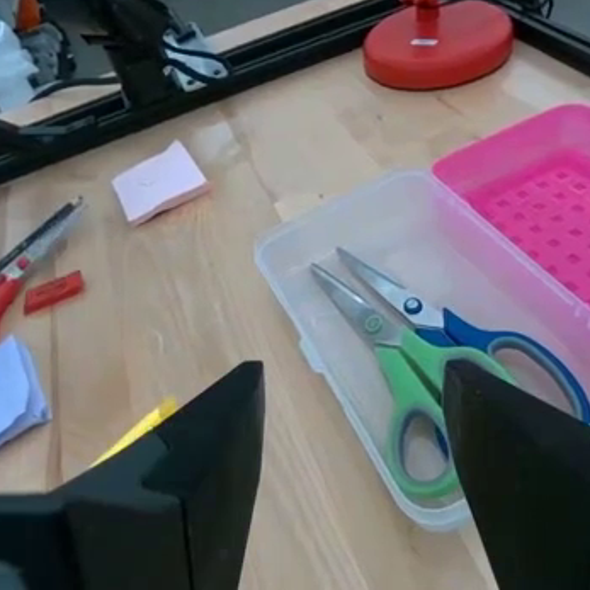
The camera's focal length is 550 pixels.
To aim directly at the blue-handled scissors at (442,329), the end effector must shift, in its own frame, down.
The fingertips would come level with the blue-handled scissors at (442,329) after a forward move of 0.189 m.
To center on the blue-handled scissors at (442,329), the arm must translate right.
